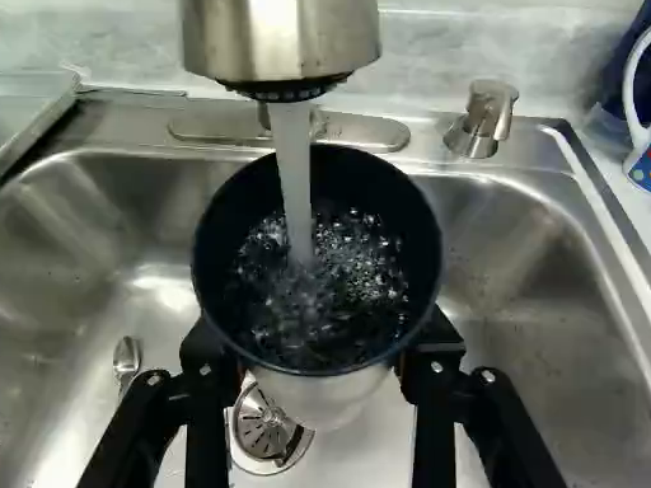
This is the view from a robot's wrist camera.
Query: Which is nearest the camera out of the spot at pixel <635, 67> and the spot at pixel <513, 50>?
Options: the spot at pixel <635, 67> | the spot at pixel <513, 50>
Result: the spot at pixel <635, 67>
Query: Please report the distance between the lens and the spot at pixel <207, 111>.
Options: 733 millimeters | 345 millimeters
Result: 345 millimeters
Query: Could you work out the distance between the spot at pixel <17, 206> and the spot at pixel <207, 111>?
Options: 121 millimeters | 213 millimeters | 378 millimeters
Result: 213 millimeters
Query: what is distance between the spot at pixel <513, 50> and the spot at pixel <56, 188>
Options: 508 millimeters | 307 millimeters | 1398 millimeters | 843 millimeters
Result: 508 millimeters
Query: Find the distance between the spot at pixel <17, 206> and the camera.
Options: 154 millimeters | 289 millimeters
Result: 289 millimeters
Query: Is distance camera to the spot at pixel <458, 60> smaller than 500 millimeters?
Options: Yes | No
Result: Yes
